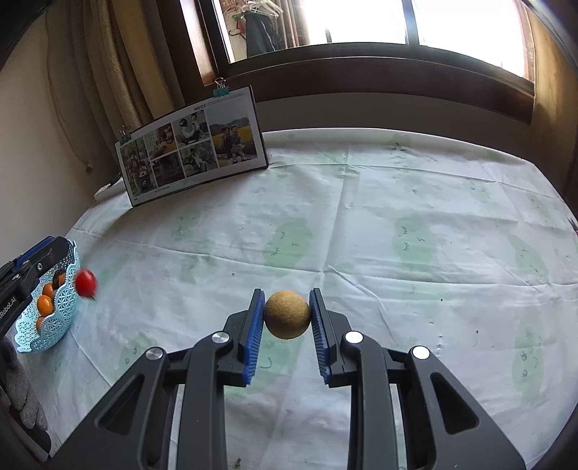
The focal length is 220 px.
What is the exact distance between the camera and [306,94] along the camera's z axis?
1.903 feet

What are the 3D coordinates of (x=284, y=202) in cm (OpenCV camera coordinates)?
(-0.4, -4.4, 26.8)

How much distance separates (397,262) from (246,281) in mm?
135

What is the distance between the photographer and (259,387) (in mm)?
125

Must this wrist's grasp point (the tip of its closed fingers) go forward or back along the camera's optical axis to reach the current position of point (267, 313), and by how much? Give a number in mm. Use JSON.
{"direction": "back", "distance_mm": 21}

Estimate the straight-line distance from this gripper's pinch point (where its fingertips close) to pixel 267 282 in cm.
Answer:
6.3

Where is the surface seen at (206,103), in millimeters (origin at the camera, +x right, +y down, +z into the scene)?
(-133, -223, 300)

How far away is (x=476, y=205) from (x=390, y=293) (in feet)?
0.596

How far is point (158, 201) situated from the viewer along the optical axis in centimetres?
36.2

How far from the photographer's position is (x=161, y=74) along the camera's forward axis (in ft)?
1.837

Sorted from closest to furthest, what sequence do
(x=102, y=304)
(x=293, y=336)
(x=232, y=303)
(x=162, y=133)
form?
(x=293, y=336) < (x=232, y=303) < (x=102, y=304) < (x=162, y=133)

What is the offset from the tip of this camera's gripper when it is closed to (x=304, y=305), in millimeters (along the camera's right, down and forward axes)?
(8, -2, -19)

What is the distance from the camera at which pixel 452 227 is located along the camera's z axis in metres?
0.186

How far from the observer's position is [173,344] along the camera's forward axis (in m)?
0.156

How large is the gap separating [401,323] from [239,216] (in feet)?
0.689

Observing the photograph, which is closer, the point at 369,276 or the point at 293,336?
the point at 293,336

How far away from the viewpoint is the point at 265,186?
0.305 m

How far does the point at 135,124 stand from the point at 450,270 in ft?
3.124

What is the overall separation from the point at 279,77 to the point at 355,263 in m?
0.648

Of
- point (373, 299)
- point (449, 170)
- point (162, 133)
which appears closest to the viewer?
point (373, 299)

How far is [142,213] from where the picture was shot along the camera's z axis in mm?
343

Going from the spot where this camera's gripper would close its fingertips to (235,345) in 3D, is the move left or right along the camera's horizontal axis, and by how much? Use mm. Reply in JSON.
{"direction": "left", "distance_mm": 20}

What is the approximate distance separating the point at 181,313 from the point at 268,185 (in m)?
0.203

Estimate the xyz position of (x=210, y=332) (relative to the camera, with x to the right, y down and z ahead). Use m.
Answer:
(-0.062, 0.076, 0.161)

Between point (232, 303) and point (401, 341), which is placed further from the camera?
point (232, 303)

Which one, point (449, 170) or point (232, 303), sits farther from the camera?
point (449, 170)

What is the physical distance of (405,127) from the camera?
20.85 inches
